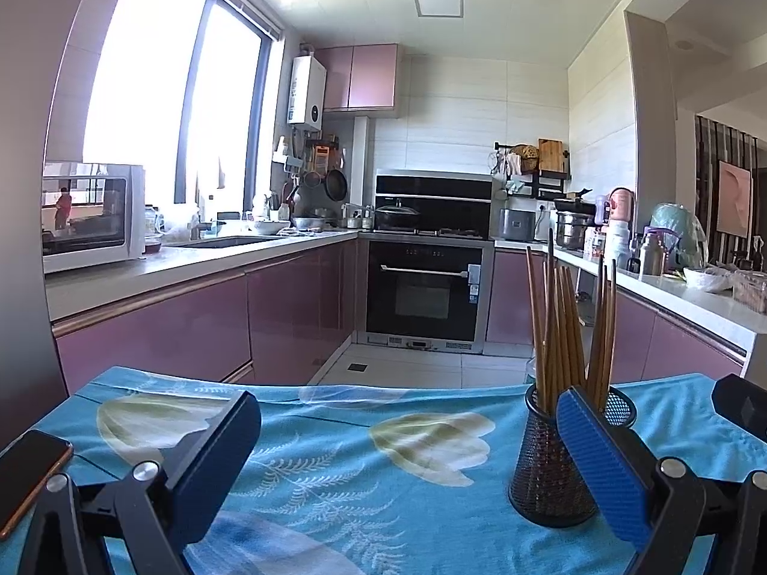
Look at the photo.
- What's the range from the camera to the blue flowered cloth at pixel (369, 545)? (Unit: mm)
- 213 millimeters
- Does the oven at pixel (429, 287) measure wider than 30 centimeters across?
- yes
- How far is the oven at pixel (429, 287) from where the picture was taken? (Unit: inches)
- 97.3 inches
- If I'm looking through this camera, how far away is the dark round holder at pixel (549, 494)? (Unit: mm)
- 233 millimeters
